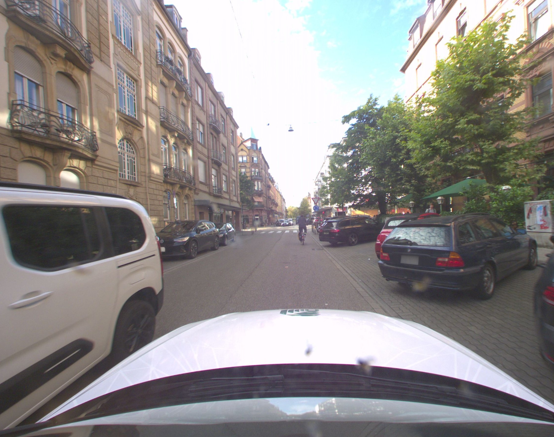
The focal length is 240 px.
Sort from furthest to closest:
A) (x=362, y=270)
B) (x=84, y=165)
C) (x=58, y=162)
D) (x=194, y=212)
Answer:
(x=194, y=212), (x=84, y=165), (x=58, y=162), (x=362, y=270)

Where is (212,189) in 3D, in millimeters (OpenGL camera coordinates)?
(-6334, 2864, -24150)

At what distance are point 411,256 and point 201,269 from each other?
6.18 metres

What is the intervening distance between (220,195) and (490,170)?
22.0 metres

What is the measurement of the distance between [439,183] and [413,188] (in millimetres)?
5383

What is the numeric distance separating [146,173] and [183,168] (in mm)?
5622

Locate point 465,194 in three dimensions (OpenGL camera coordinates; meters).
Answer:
(8.14, 1.04, -9.62)

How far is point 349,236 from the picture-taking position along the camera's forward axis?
40.1 feet

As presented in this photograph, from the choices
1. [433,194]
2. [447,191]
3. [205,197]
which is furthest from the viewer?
[205,197]

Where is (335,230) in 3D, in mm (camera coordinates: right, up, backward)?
(3033, -630, -11997)

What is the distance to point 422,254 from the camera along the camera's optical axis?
392 centimetres

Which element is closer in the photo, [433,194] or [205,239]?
[205,239]

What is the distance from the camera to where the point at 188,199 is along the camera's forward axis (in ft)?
63.8

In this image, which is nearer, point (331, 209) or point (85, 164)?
point (85, 164)

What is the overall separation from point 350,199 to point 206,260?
1659cm

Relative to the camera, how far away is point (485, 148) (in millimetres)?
8905

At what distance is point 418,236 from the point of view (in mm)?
4590

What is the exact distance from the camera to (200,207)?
21103 millimetres

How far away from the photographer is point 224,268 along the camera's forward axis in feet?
25.7

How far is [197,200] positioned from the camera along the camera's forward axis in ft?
66.4

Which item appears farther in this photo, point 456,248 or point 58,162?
point 58,162

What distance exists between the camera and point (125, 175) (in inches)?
508

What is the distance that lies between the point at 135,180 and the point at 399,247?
13.9 m
